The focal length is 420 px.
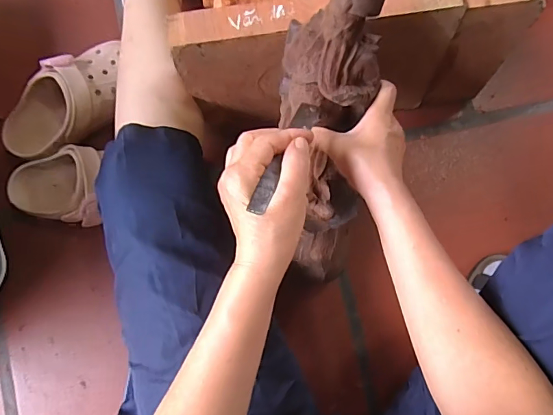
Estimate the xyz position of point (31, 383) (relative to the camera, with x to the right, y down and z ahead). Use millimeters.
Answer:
(-354, 262, 650)

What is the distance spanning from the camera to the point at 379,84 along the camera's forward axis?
0.413m

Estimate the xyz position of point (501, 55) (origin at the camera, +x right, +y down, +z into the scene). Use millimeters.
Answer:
(304, -203, 533)

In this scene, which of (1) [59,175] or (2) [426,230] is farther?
(1) [59,175]

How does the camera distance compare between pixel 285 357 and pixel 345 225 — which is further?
pixel 345 225

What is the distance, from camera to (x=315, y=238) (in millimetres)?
502

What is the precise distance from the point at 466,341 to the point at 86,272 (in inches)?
22.47

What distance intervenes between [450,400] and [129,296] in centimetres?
32.8

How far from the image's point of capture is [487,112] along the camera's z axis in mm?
654

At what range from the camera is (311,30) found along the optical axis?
39.6 centimetres

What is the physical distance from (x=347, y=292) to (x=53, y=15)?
64.0cm

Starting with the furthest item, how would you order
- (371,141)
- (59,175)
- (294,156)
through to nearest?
(59,175) → (371,141) → (294,156)

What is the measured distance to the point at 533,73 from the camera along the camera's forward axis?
25.20 inches

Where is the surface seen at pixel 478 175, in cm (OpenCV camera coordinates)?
(32.5, -5.0, 63.1)

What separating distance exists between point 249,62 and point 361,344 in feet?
1.355

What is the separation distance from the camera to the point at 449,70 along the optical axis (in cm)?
55.2

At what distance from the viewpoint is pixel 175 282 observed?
43.2 centimetres

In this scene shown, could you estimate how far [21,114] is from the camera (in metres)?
0.664

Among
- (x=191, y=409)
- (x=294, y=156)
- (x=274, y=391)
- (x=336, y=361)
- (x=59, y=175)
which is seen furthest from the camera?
(x=59, y=175)

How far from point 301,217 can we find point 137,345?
240mm

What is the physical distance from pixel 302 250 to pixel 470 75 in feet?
1.141

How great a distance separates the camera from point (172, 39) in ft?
1.506

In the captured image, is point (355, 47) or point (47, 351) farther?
point (47, 351)
